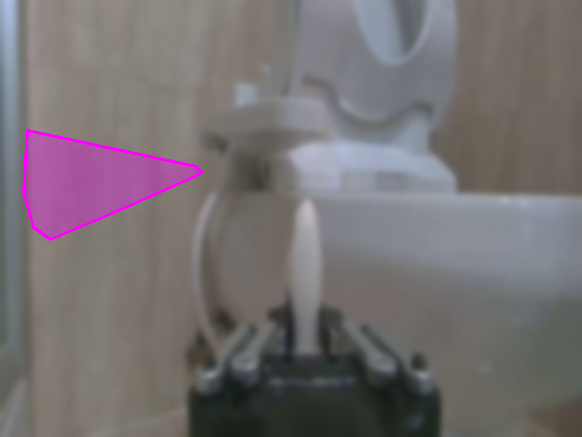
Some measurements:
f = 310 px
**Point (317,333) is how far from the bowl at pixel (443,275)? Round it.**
Around 7in

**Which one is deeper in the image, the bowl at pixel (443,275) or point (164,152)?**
Point (164,152)

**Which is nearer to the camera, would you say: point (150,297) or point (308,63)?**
Point (308,63)

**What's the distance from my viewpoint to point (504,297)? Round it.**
Around 11in

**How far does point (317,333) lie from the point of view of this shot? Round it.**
Around 7in

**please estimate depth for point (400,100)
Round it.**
Around 25in

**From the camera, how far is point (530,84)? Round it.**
Around 32in

